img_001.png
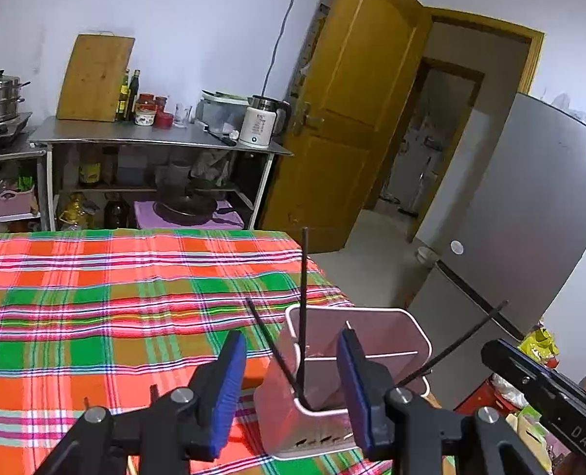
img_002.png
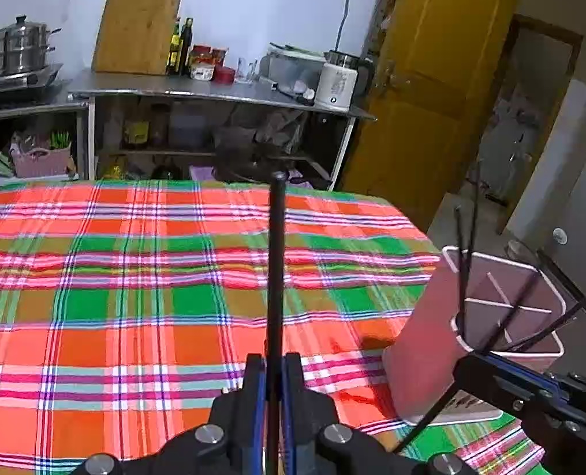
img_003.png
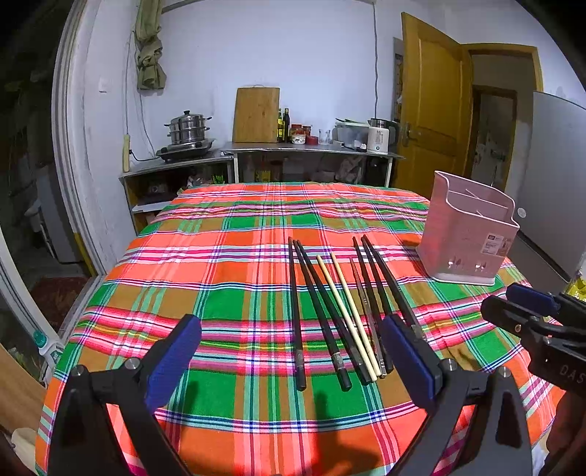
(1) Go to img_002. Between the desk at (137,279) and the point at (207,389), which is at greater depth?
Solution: The desk at (137,279).
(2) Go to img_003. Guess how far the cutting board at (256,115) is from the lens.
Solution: 1.381 meters.
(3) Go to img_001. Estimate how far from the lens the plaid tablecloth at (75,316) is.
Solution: 0.303 meters.
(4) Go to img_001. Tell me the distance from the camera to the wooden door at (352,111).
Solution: 1.618 meters.
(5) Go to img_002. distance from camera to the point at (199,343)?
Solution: 0.305 meters.
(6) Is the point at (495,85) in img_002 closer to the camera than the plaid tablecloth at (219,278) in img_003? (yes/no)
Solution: No.
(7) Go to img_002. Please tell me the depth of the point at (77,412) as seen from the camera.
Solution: 0.212 meters.
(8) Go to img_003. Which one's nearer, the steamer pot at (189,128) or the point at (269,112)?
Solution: The steamer pot at (189,128).
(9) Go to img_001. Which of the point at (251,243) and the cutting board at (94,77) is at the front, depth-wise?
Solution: The point at (251,243).
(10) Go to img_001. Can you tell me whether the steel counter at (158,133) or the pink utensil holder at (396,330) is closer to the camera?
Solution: The pink utensil holder.
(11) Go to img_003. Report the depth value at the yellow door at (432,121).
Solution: 1.246 meters.
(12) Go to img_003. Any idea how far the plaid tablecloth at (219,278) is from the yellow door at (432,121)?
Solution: 1.840 meters.
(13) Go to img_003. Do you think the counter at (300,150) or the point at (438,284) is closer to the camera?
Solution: The point at (438,284).
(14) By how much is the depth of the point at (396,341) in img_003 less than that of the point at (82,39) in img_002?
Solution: 1.046 meters.
